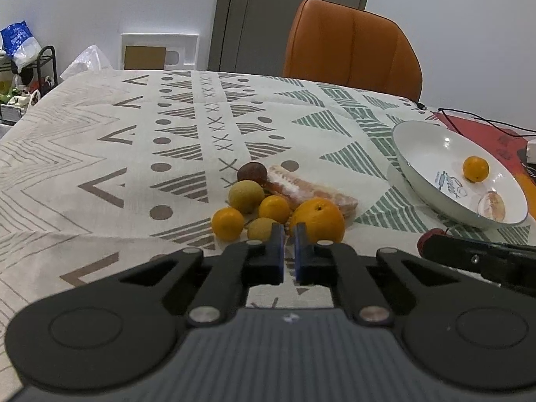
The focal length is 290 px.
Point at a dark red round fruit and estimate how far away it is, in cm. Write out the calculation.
Pixel: (255, 172)
Edge pixels: (238, 169), (266, 175)
Size in the image = √((266 - 238)² + (175 - 169)²) = 29 px
Real size ≈ 2.5 cm
Distance from the camera = focal length · real size / size in the image = 290 · 2.5 / 29 = 25.0 cm
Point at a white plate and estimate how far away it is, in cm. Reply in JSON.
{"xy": [432, 152], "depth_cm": 37.5}
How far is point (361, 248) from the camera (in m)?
0.22
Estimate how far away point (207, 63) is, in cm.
157.2
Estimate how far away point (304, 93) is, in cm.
46.1
